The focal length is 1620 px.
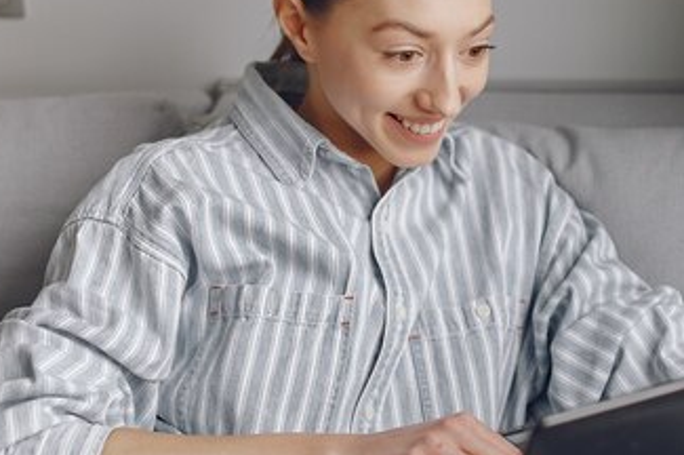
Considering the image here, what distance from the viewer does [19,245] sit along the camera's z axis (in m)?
1.60

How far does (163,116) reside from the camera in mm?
1683

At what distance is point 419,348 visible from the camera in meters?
1.41

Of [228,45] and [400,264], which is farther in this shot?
[228,45]

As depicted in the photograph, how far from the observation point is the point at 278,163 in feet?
4.68

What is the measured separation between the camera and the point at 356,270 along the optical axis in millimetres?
1407

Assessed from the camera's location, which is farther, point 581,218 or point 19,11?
point 19,11

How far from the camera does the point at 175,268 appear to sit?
1361 millimetres

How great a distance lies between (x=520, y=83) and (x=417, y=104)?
0.51m

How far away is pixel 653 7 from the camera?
179cm

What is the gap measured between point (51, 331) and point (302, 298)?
21cm

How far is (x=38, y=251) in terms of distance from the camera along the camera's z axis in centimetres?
160

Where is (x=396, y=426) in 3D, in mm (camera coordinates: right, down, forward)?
(47, 172, 1401)

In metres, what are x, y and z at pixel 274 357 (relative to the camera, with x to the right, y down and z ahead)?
(-0.06, 0.11, 1.38)

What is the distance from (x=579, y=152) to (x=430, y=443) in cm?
49

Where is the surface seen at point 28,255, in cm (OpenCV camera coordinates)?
(-30, 3, 160)

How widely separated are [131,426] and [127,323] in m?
0.08

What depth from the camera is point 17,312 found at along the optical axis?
135 centimetres

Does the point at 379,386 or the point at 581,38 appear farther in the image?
the point at 581,38

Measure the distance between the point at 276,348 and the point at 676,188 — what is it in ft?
1.44

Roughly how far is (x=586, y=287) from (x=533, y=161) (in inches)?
6.4
